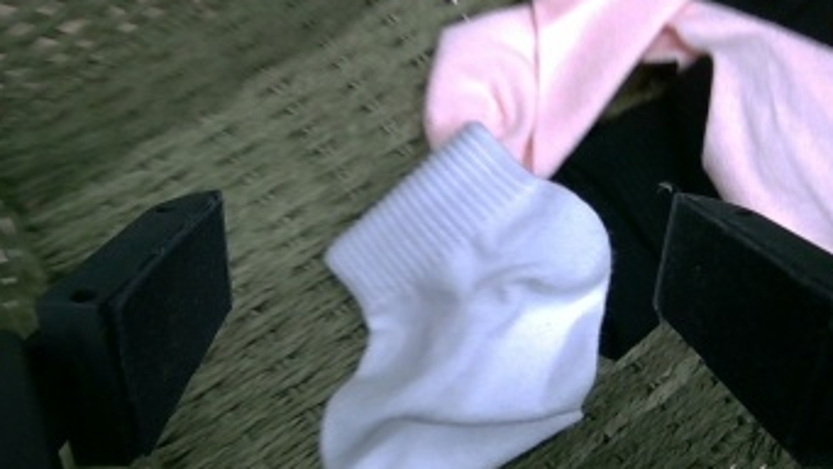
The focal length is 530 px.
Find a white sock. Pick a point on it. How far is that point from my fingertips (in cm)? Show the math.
Where the fingertips would meet: at (455, 229), depth: about 11.2 cm
White sock: at (470, 262), depth: about 16.2 cm
Ahead = object depth - fingertip depth = 16.2 - 11.2 = 5.0 cm
Right of the fingertips: about 0.9 cm
Down from the fingertips: about 1.1 cm
Straight-line distance = sqrt(ahead^2 + right^2 + down^2) = sqrt(5.0^2 + 0.9^2 + 1.1^2) = 5.2 cm
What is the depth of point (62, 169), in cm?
19.6
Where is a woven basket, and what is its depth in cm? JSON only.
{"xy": [133, 67], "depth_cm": 20.2}
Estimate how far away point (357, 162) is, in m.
0.203
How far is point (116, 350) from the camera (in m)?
0.066
